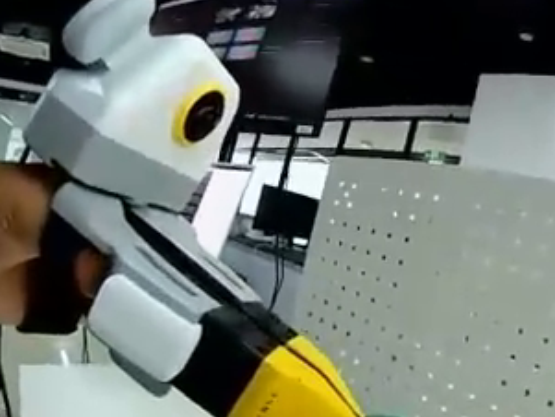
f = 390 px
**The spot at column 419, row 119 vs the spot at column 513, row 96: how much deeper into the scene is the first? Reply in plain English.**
The spot at column 419, row 119 is farther by 146.3 centimetres.

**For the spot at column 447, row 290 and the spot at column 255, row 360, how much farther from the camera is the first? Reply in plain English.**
The spot at column 447, row 290 sits 25.1 centimetres further back.

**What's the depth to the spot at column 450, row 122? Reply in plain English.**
That's 366.4 centimetres.

